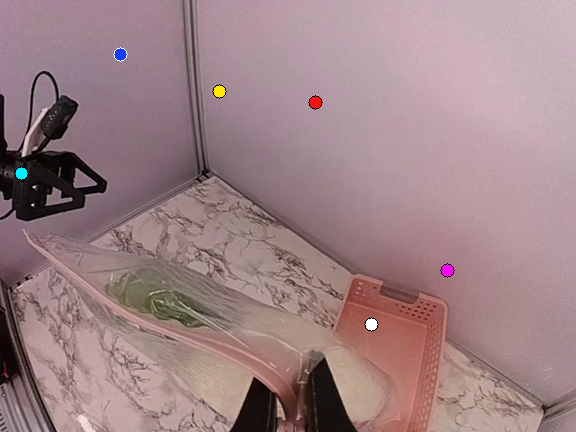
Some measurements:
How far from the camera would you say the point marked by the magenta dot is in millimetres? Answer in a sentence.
The distance between the camera and the point marked by the magenta dot comes out to 519 millimetres.
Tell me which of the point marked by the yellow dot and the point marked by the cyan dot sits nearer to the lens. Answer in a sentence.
Of the point marked by the yellow dot and the point marked by the cyan dot, the lower depth value goes to the point marked by the cyan dot.
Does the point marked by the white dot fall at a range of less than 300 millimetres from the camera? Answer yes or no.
no
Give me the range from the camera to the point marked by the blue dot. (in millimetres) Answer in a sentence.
Seen from the camera, the point marked by the blue dot lies at a depth of 614 millimetres.
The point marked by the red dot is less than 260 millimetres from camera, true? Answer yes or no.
no
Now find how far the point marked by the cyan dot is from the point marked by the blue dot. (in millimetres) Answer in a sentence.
Going straight from the point marked by the blue dot to the point marked by the cyan dot covers 492 millimetres.
